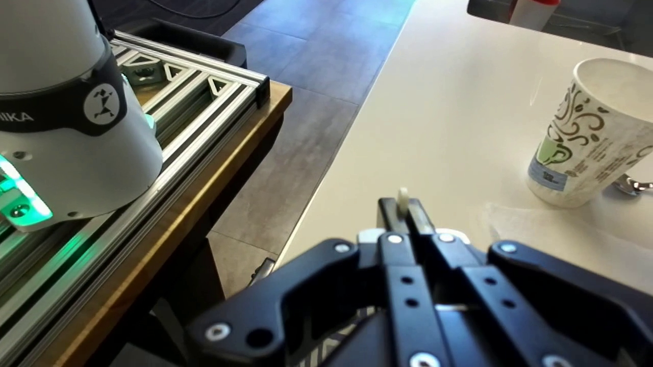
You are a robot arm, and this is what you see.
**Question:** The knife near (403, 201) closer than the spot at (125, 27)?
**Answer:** yes

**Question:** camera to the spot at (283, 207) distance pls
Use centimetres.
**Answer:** 138.9cm

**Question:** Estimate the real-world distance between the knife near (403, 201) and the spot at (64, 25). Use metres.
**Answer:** 0.288m

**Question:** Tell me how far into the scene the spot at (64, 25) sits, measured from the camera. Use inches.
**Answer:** 11.0in

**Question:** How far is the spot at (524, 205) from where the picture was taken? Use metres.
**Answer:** 0.347m

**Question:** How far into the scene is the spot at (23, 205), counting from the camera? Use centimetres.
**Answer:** 36.6cm

